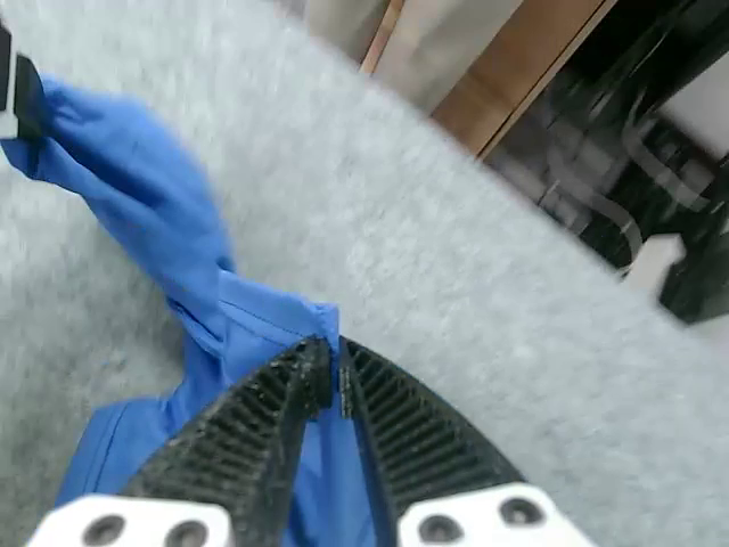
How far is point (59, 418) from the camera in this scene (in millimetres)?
295

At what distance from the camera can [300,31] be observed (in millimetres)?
436

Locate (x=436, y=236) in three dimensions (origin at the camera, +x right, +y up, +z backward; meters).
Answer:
(0.059, 0.022, -0.388)

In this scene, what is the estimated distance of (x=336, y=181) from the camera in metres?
0.389

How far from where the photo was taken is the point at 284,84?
1.350 feet

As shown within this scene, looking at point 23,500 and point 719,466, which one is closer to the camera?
point 23,500

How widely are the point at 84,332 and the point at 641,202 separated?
1.185m

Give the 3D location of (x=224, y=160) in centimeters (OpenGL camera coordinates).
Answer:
(-9.7, 7.7, -37.7)

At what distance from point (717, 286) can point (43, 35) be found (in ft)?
3.339

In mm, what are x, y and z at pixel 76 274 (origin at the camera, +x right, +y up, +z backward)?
(-176, -5, -326)

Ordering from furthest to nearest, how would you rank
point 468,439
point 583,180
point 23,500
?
point 583,180 > point 23,500 > point 468,439

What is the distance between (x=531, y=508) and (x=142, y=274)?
306mm

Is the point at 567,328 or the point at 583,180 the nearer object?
the point at 567,328

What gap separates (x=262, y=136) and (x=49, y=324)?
0.628 ft

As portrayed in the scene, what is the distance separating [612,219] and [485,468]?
1182 millimetres

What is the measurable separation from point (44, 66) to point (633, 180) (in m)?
1.185

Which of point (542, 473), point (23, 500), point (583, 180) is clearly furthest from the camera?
point (583, 180)

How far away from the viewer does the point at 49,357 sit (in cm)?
30.6

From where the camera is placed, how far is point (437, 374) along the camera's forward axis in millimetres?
350

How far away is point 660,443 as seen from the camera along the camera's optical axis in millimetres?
365

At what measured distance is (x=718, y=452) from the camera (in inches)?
14.62

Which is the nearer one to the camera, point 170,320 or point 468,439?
point 468,439

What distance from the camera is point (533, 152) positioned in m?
1.175
